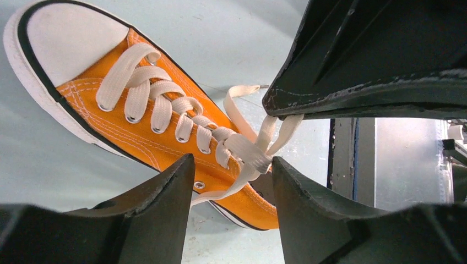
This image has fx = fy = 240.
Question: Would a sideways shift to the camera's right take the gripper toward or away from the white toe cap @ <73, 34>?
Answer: Away from

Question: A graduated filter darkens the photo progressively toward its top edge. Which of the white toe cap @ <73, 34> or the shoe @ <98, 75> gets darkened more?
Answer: The white toe cap

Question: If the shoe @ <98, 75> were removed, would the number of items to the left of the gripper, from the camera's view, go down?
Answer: Yes

